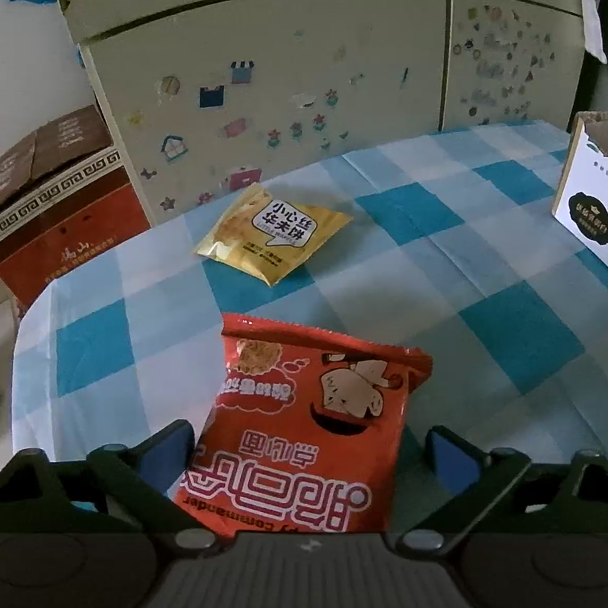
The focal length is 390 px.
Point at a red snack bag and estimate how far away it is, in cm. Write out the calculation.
Location: (299, 446)
Edge pixels: (211, 413), (395, 462)
Size in pixels = sqrt((395 - 211)^2 + (462 - 413)^2) = 190 px
True size ≈ 7.0 cm
Distance = focal length * true size / size in pixels = 390 * 7.0 / 190 = 14.4 cm
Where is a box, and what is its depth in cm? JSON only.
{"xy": [60, 200], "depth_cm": 34.6}
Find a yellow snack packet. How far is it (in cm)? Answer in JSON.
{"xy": [265, 234], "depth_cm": 21.7}
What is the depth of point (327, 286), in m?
0.21
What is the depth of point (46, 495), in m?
0.06
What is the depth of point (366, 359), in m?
0.15
